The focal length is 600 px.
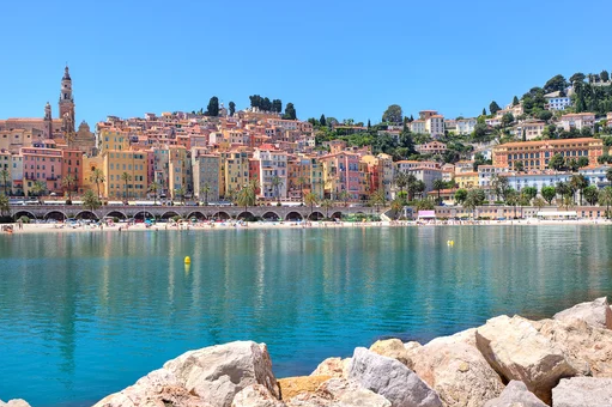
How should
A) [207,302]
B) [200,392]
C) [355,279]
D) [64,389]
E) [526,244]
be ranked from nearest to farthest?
[200,392] < [64,389] < [207,302] < [355,279] < [526,244]

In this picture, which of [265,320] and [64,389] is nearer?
[64,389]

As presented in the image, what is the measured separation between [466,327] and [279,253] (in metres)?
32.0

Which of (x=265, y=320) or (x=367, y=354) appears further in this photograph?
(x=265, y=320)

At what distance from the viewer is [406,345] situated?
13021 millimetres

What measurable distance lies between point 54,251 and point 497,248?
38.7 meters

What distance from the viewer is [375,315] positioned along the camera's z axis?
67.3ft

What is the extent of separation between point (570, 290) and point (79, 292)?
21.5 m

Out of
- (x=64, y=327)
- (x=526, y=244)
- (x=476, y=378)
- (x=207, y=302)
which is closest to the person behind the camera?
(x=476, y=378)

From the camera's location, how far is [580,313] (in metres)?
13.8

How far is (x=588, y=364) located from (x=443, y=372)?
7.09 feet

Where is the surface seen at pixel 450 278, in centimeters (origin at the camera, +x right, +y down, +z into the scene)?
(744, 385, 3096)

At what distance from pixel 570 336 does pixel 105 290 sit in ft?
71.3

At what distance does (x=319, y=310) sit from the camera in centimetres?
2154

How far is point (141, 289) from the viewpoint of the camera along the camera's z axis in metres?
27.9

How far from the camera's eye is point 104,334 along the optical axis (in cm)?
1776

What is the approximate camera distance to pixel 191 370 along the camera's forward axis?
7.71 meters

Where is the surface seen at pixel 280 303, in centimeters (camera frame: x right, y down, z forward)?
(-98, 389, 2337)

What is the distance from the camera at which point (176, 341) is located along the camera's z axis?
16640 mm

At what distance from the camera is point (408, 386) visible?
7.48m

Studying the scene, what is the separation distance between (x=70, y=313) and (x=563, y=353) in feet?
58.0

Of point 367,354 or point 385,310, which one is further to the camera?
point 385,310

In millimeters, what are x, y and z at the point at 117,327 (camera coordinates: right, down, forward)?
(-5861, 3866, 18713)
